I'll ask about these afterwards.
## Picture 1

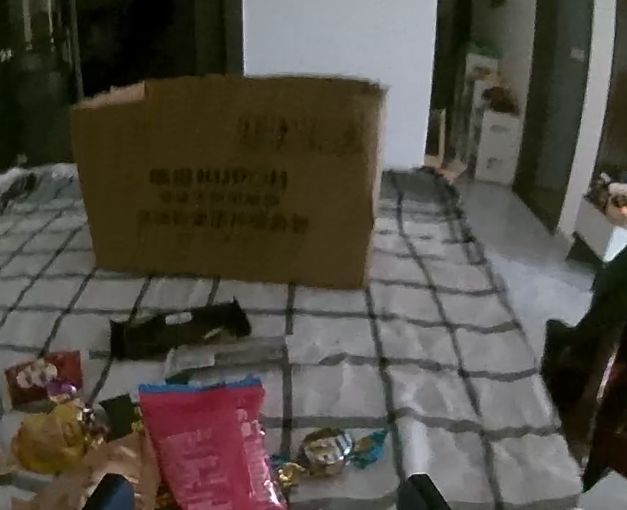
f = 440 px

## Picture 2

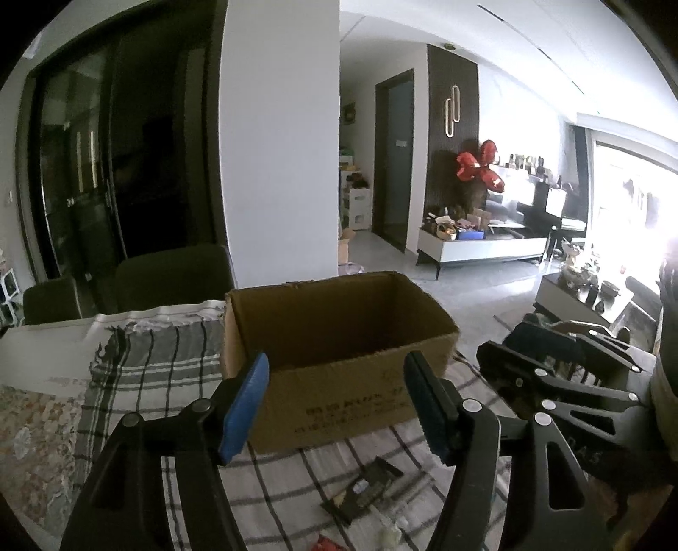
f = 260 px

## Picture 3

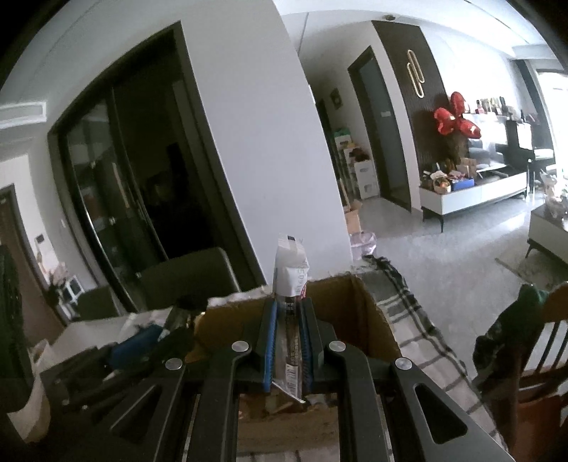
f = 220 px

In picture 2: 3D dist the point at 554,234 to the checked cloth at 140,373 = 159.1 in
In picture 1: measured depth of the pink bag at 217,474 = 6.1 in
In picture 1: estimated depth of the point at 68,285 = 13.4 in
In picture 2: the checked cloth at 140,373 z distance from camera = 13.8 in
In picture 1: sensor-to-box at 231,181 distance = 12.1 in
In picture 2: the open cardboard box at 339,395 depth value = 8.9 in
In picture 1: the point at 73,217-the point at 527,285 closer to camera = The point at 73,217
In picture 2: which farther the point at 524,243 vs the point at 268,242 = The point at 524,243
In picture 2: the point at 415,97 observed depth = 78.1 in
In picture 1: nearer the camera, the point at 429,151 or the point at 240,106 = The point at 240,106
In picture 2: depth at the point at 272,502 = 8.1 in
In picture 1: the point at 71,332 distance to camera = 11.0 in
